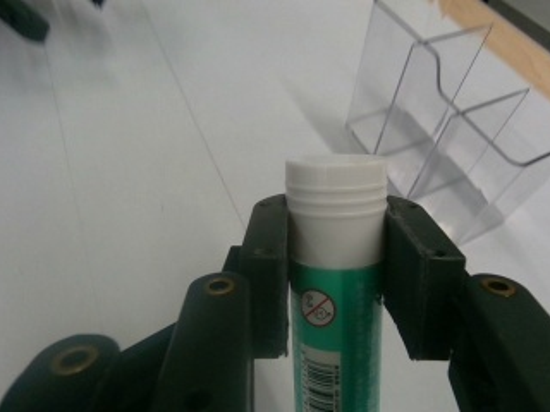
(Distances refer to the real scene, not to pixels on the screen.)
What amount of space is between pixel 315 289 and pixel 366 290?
0.013m

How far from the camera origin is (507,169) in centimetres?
17.1

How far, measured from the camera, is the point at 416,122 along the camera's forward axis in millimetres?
213

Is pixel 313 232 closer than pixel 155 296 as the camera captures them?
Yes

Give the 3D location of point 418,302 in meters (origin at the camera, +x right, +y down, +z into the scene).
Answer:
(0.029, 0.020, 0.074)

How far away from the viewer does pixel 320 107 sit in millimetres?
312

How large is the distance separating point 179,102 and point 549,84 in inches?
14.83

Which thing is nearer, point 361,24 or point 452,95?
point 452,95

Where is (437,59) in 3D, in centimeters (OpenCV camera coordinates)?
(8.3, -7.5, 18.3)

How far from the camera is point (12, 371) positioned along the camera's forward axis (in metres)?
0.192

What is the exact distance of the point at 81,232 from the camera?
9.32 inches

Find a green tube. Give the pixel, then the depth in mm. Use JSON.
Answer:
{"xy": [336, 316], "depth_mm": 89}

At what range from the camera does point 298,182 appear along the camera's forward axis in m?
0.089

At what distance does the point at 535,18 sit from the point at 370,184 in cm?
189.4

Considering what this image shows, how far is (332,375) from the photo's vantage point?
0.303 ft

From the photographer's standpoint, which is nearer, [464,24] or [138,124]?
[138,124]

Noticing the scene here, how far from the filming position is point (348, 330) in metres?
0.090

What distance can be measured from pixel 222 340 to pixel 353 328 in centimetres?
4.3
